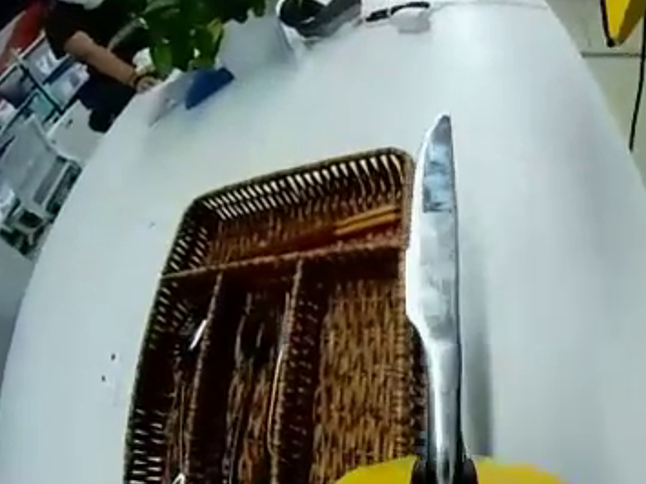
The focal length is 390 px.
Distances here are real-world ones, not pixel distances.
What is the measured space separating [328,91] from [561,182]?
1.156 ft

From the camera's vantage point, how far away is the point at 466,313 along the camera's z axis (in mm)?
258

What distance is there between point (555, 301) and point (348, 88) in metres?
0.40

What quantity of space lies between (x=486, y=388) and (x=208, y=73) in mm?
766

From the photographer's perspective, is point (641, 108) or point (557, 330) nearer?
point (557, 330)

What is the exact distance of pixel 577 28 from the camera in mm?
1512

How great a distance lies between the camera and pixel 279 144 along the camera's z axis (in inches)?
19.35

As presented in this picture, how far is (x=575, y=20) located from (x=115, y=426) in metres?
2.49

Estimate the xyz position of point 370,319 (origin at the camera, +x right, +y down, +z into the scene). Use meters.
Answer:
(0.036, 0.059, 0.286)

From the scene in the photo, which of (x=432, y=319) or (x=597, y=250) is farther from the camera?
(x=597, y=250)

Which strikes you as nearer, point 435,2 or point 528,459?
point 528,459

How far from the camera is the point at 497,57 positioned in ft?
1.40

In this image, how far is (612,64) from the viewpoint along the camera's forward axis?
4.147ft

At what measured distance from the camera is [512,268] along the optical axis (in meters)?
0.26

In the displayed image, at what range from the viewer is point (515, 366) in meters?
0.22

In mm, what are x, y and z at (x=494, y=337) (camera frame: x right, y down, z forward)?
(117, 65, 239)

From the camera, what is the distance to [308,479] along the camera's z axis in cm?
23.5

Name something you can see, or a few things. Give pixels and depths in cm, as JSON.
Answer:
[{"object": "table knife", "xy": [439, 286], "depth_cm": 12.7}]
